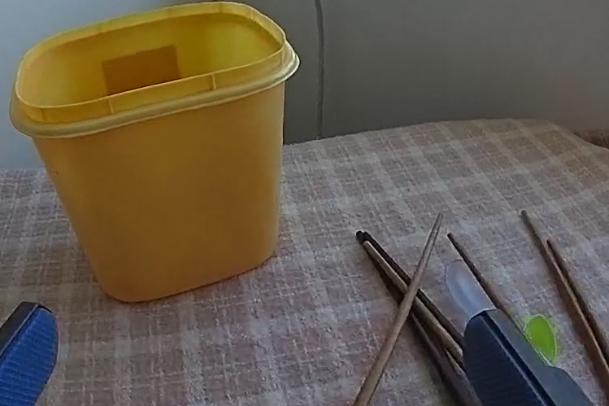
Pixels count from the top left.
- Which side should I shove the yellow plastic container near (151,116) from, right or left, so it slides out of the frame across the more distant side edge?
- Left.
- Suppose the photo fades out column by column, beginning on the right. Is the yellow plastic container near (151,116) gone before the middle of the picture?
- No.
